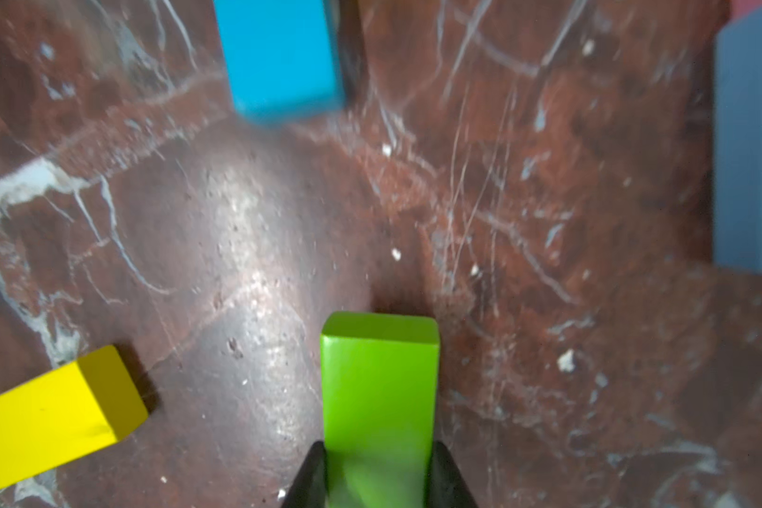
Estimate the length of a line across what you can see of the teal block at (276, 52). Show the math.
True span ~ 3.1 cm
Opposite edges: (224, 57), (337, 48)
Span in pixels = sqrt((337 - 224)**2 + (57 - 48)**2) = 113 px
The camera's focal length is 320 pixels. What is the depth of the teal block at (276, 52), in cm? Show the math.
Distance = focal length * true span / span in pixels = 320 * 3.1 / 113 = 8.8 cm
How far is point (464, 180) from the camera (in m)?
0.099
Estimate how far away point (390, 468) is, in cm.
8.6
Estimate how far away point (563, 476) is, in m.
0.111
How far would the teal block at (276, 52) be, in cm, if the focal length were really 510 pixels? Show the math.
Distance = focal length * true span / span in pixels = 510 * 3.1 / 113 = 14.0 cm
